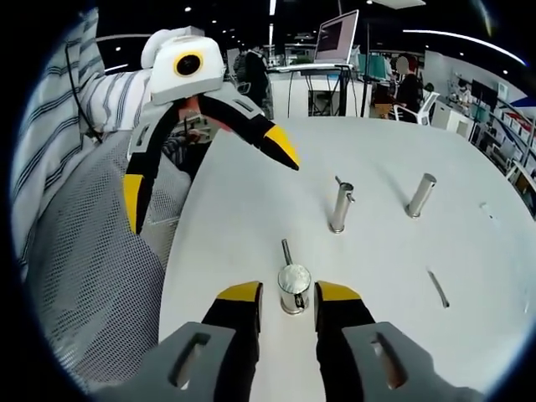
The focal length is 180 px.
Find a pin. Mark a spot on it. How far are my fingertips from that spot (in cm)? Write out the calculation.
Where the fingertips would meet: pixel (283, 285), depth: about 12.5 cm
Pin: pixel (293, 279), depth: about 9.6 cm
Ahead = object depth - fingertip depth = 9.6 - 12.5 = -2.9 cm
Right of the fingertips: about 0.5 cm
Down from the fingertips: about -1.9 cm
Total distance = sqrt(ahead^2 + right^2 + down^2) = sqrt((-2.9)^2 + 0.5^2 + (-1.9)^2) = 3.5 cm
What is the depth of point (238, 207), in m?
0.235
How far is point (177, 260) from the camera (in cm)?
17.9
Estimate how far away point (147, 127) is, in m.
0.117
